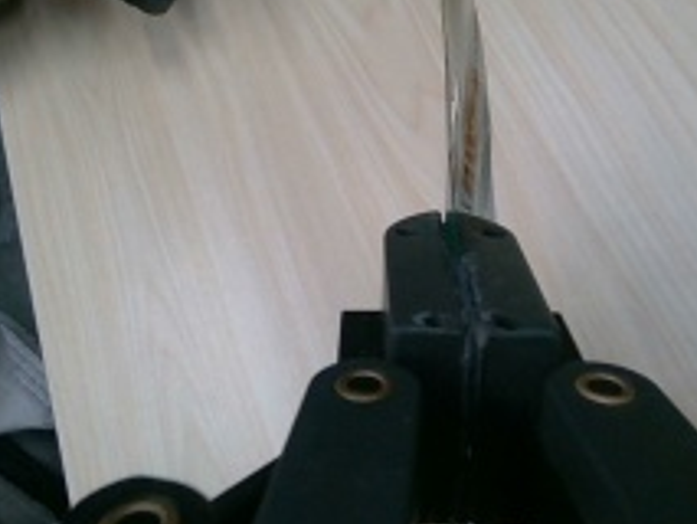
Can you tell if pixel (646, 194) is closer to the camera than pixel (502, 27)? -> yes
Looking at this photo, is pixel (227, 1) or pixel (610, 234) farther from where the picture was taken? Reply in plain English. -> Comparing pixel (227, 1) with pixel (610, 234), the object at greater depth is pixel (227, 1).
Give the 3D distance separating pixel (502, 27) and pixel (96, 263). I need it in centimetres. Reply in plain English. -> distance from pixel (502, 27) to pixel (96, 263) is roughly 26.5 cm
Pixel (610, 234) to pixel (227, 1), how far (centimetres)? Reply in plain English. -> Straight-line distance, pixel (610, 234) to pixel (227, 1): 28.0 cm.
How far does the camera sit from pixel (161, 322) (centimetres)? Reply in plain English. -> Pixel (161, 322) lies at roughly 38.5 cm from the camera.
